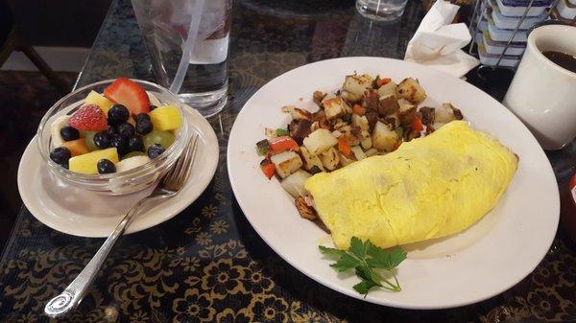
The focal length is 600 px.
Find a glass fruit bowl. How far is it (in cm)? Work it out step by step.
Pixel: (119, 177)
Endpoints: (36, 139), (182, 147)
Apparent span = √((182 - 36)² + (147 - 139)²) = 146 px
Real span ≈ 12.0 cm
Depth = focal length × real span / apparent span = 600 × 12.0 / 146 = 49.3 cm
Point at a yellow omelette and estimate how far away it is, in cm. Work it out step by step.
Pixel: (415, 188)
Endpoints: (319, 215), (516, 159)
Apparent span = √((516 - 319)² + (215 - 159)²) = 205 px
Real span ≈ 16.9 cm
Depth = focal length × real span / apparent span = 600 × 16.9 / 205 = 49.5 cm
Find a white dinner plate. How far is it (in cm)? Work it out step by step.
Pixel: (426, 262)
Endpoints: (230, 138), (550, 242)
Apparent span = √((550 - 230)² + (242 - 138)²) = 336 px
Real span ≈ 27.5 cm
Depth = focal length × real span / apparent span = 600 × 27.5 / 336 = 49.1 cm
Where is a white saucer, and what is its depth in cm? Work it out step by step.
Pixel: (103, 206)
Endpoints: (26, 206), (214, 172)
Apparent span = √((214 - 26)² + (206 - 172)²) = 191 px
Real span ≈ 15.9 cm
Depth = focal length × real span / apparent span = 600 × 15.9 / 191 = 49.9 cm
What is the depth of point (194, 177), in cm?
52.0
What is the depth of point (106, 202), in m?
0.51
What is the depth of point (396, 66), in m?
0.64
